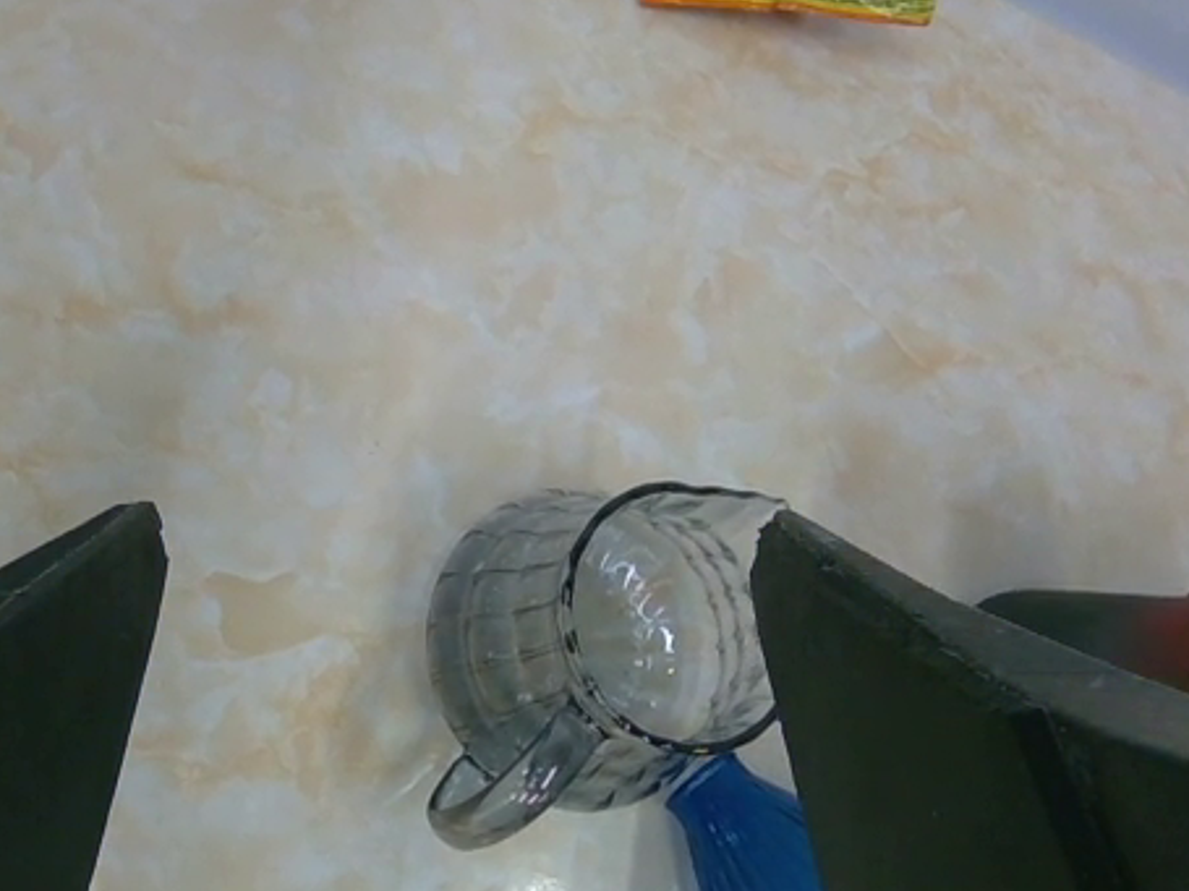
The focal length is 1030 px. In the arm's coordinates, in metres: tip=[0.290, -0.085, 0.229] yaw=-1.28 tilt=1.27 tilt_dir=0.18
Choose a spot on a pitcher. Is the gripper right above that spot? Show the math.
Pitcher: pixel (555, 646)
Spot straight below the gripper: (254, 691)
Error right in the image ~ 0.071 m
Error up in the image ~ 0.006 m
Image right, in the arm's axes = (cos(yaw), sin(yaw)) = (cos(-1.28), sin(-1.28)) = (0.287, -0.958)
Image up, in the arm's axes = (-sin(yaw), cos(yaw)) = (0.958, 0.287)
Move = error right * image right + error up * image up = 0.071 * (0.287, -0.958) + 0.006 * (0.958, 0.287) = (0.026, -0.066) m
Target = tip + move = (0.290, -0.085) + (0.026, -0.066) = (0.316, -0.151) m
Distance to move = sqrt(0.026**2 + (-0.066)**2) = 0.071 m
Lined up (within 0.02 m)? 0.071 >= 0.02, so no
